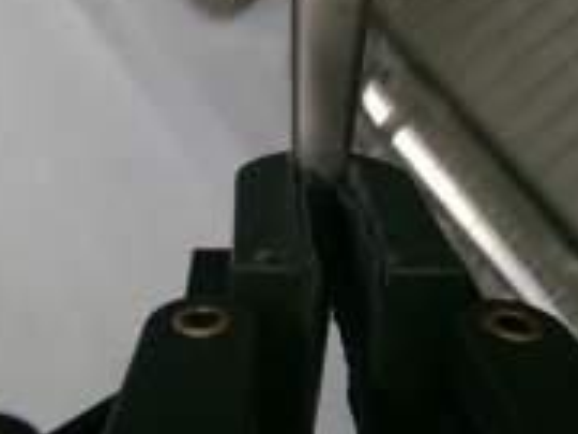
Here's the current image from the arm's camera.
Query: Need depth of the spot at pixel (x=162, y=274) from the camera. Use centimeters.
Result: It's about 20.7 cm away.
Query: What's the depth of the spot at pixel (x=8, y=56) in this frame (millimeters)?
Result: Approximately 216 mm.
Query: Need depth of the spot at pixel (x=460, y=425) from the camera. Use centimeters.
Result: Depth: 7.2 cm.
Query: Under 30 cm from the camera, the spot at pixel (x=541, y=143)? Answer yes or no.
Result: yes
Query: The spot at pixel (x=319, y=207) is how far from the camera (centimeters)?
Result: 9.3 cm or so.
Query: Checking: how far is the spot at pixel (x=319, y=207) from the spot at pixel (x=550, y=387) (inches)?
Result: They're about 1.5 in apart.
